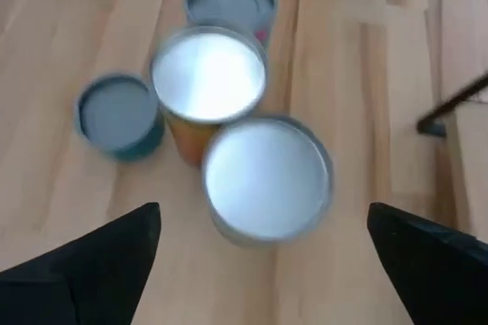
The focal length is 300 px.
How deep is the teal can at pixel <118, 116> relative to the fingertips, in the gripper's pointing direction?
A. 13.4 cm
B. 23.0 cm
A
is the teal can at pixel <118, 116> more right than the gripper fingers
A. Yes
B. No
B
